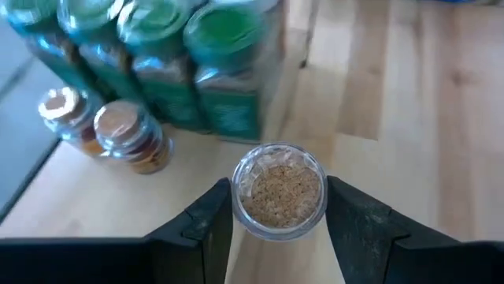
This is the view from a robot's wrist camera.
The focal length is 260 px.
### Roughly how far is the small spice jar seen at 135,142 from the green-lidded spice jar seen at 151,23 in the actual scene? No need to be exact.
8 centimetres.

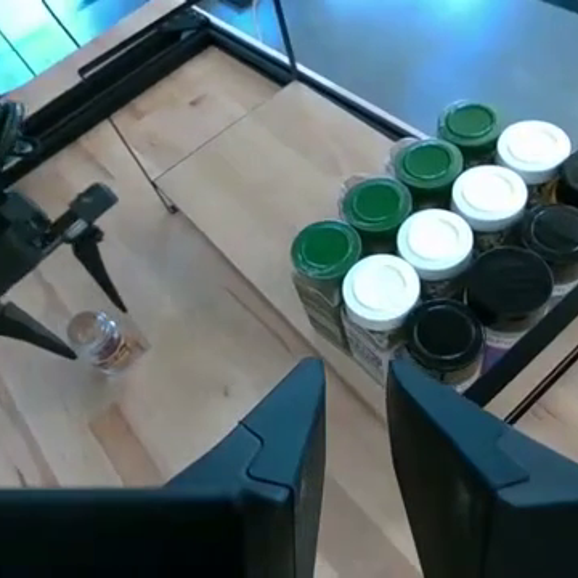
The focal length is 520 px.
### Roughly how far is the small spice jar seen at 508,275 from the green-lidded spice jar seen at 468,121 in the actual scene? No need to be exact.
13 centimetres.

